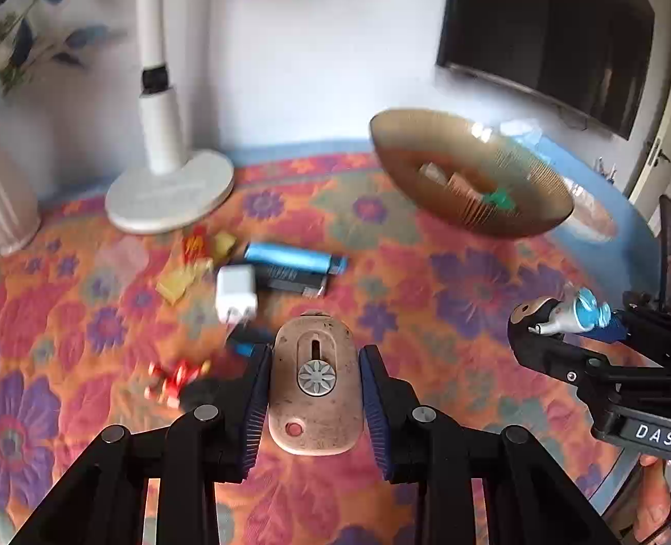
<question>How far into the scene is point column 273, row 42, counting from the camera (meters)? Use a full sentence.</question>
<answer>The depth of point column 273, row 42 is 0.336 m.</answer>
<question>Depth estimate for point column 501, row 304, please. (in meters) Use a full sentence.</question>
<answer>Point column 501, row 304 has a depth from the camera of 0.261 m.</answer>
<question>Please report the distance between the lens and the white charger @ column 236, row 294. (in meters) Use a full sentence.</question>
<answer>The camera sees the white charger @ column 236, row 294 at a depth of 0.205 m.</answer>
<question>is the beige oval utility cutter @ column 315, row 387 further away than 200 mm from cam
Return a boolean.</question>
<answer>False</answer>
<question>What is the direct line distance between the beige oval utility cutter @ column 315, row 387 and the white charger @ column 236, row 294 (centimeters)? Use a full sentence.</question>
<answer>Going straight from the beige oval utility cutter @ column 315, row 387 to the white charger @ column 236, row 294 covers 12.1 cm.</answer>
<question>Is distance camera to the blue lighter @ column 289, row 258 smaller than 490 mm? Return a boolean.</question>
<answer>True</answer>
